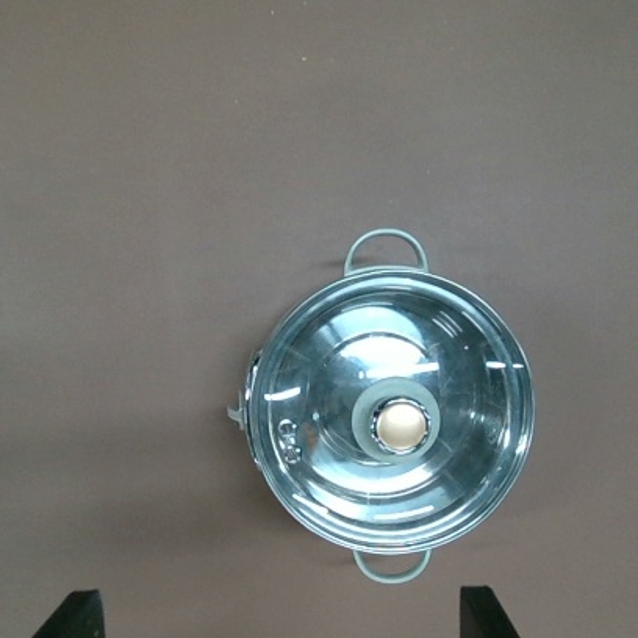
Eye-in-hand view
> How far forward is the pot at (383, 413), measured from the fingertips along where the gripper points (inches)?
Roughly 12.1 in.
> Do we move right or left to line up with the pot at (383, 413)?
Pretty sure it's right.
